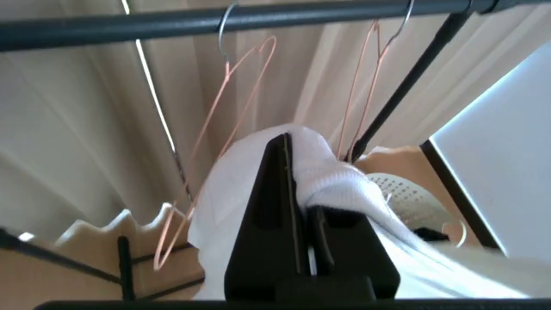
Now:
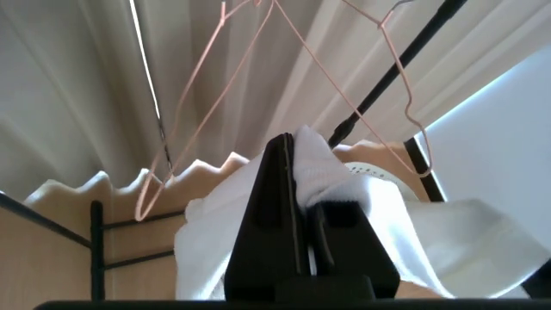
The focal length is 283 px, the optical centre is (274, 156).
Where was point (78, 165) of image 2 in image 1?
[103, 205]
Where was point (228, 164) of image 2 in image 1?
hidden
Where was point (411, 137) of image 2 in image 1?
[427, 139]
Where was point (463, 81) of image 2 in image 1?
[472, 81]
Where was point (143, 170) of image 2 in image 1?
[165, 204]
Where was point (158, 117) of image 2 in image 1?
[174, 154]
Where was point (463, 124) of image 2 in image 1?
[478, 122]
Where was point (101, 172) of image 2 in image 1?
[124, 210]
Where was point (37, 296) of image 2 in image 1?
out of view
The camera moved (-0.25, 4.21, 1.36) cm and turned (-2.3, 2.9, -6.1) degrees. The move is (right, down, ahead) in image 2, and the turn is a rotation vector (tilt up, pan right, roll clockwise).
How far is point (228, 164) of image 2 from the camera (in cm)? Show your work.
In image 1: hidden, so can't triangulate
Depth by eye ≈ 145.8 cm
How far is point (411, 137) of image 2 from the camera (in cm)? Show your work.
In image 1: (427, 139)
Lens distortion: small
Corrected for the turn = (427, 139) rotated by (2.3, -2.9, 6.1) degrees = (411, 143)
Parallax in y = 143 − 137 = 6 px, too small to triangulate
Depth by eye ≈ 172.4 cm
